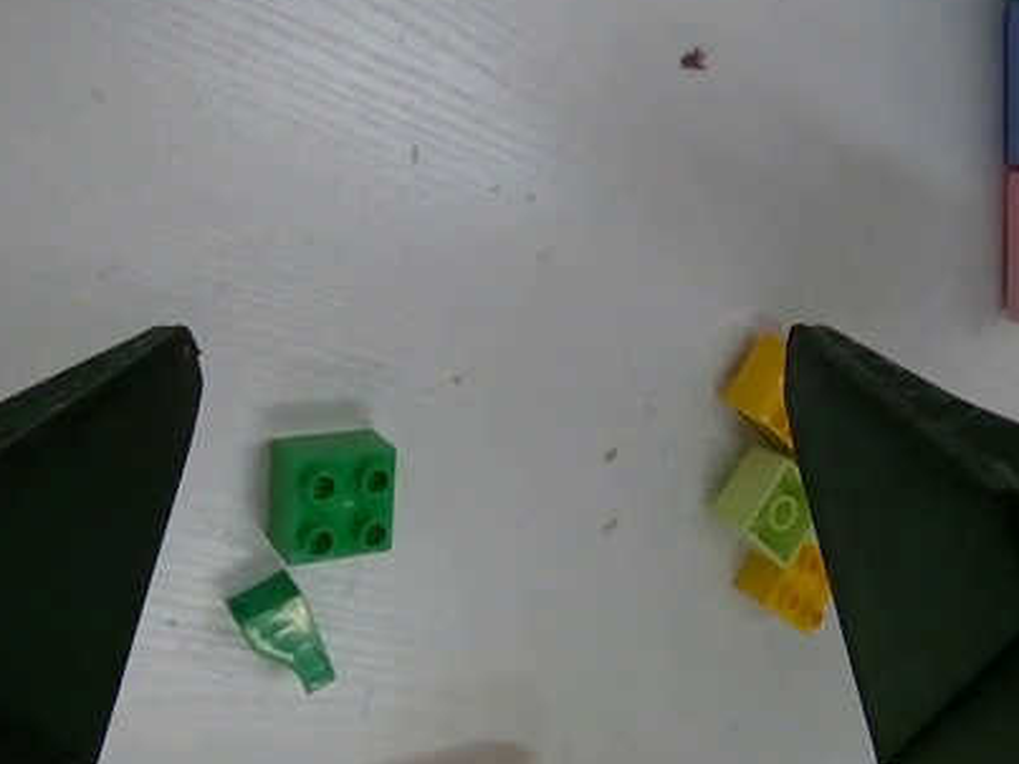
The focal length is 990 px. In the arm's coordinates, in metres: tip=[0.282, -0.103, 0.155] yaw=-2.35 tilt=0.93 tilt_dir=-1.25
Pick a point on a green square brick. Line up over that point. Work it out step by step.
Green square brick: at (332, 479)
Spot straight below the gripper: (232, 256)
Error right in the image ≈ 0.019 m
Error up in the image ≈ -0.061 m
Image right, in the arm's axes = (cos(yaw), sin(yaw)) = (cos(-2.35), sin(-2.35)) = (-0.703, -0.711)
Image up, in the arm's axes = (-sin(yaw), cos(yaw)) = (0.711, -0.703)
Move = error right × image right + error up × image up = 0.019 × (-0.703, -0.711) + (-0.061) × (0.711, -0.703) = (-0.057, 0.029) m
Goal = tip + move = (0.282, -0.103) + (-0.057, 0.029) = (0.225, -0.074) m
Distance to move = √((-0.057)² + 0.029²) = 0.064 m
Already lined up (within 0.02 m)? 0.064 ≥ 0.02, so no
